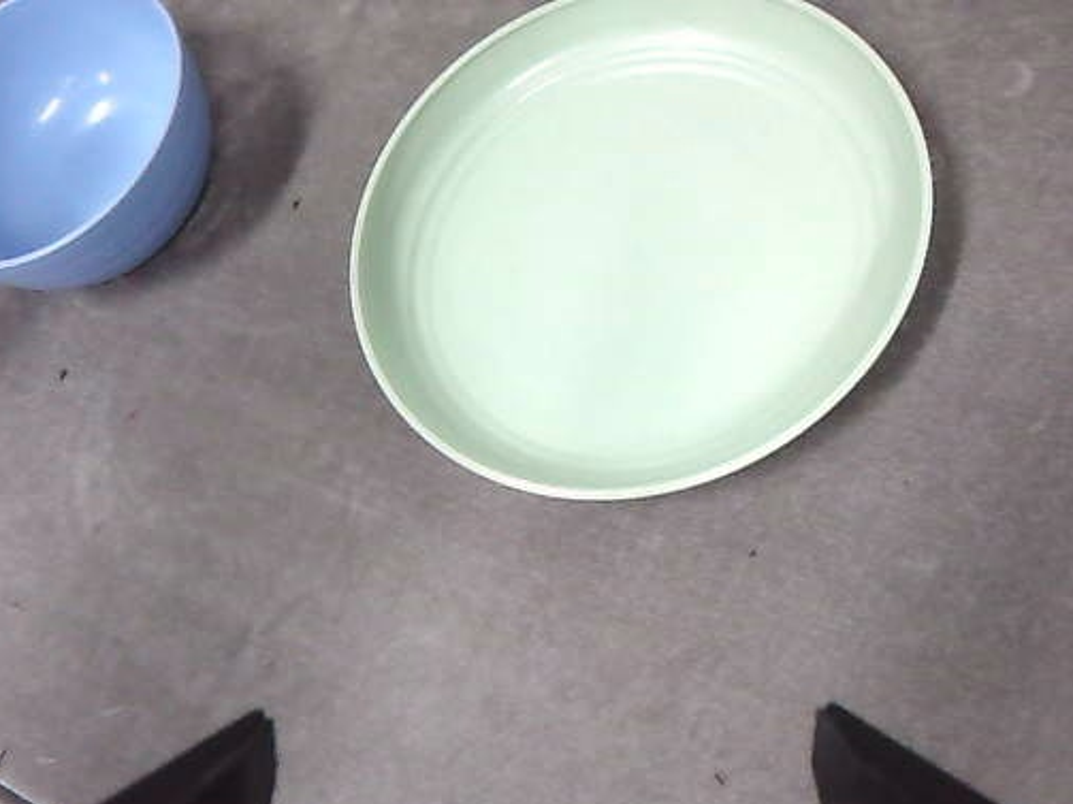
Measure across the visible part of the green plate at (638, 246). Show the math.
Real size ≈ 20.4 cm
Opposite edges: (353, 249), (924, 249)
Apparent size = 924 - 353 = 571 px
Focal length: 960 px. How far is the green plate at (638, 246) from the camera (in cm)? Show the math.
Distance = focal length × real size / apparent size = 960 × 20.4 / 571 = 34.3 cm
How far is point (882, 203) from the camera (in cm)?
32.5
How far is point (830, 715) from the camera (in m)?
0.119
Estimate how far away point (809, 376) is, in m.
0.318
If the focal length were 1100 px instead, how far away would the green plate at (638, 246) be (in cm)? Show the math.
Distance = focal length × real size / apparent size = 1100 × 20.4 / 571 = 39.3 cm
